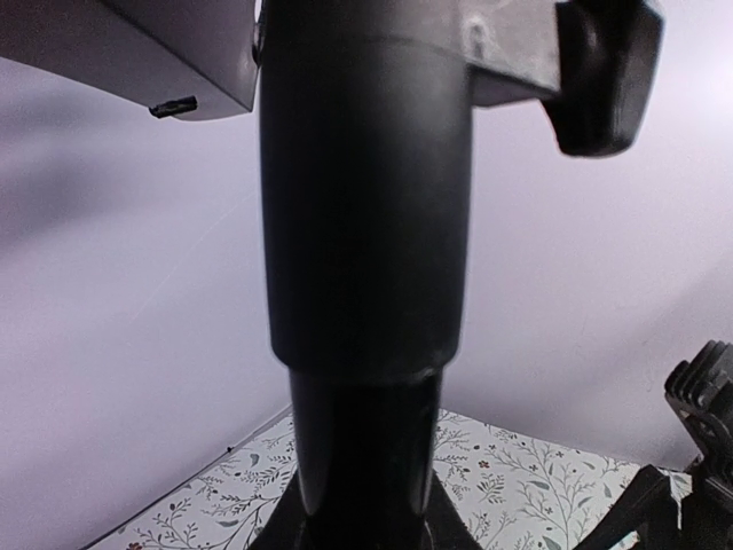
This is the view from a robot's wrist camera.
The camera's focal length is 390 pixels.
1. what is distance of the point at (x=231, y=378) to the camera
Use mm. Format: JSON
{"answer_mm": 509}
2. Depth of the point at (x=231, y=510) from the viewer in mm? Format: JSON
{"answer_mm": 402}
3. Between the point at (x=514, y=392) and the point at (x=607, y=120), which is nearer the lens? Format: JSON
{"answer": "point at (x=607, y=120)"}
